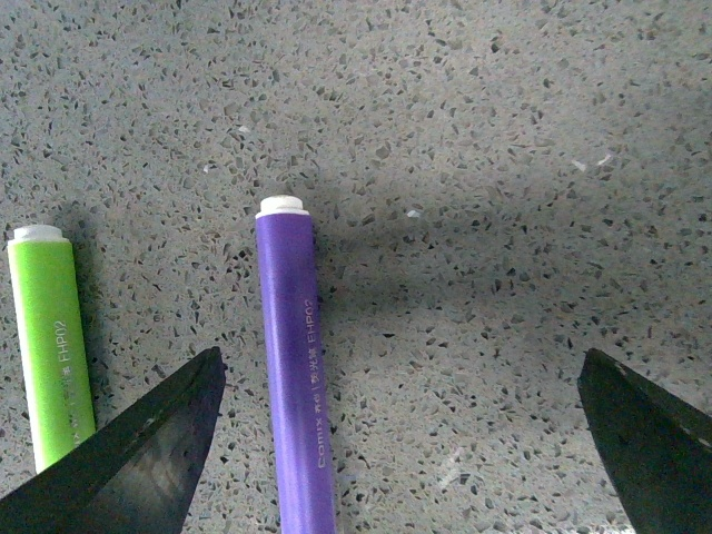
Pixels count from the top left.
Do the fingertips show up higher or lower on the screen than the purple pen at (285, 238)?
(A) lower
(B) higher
(A) lower
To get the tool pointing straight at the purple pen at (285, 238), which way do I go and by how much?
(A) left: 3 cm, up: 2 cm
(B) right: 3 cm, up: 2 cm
(A) left: 3 cm, up: 2 cm
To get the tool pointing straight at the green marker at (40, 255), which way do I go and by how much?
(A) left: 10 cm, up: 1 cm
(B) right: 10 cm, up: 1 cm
(A) left: 10 cm, up: 1 cm
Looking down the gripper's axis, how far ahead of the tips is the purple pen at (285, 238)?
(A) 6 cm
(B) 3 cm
(B) 3 cm
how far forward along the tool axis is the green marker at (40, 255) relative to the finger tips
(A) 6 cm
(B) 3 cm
(B) 3 cm
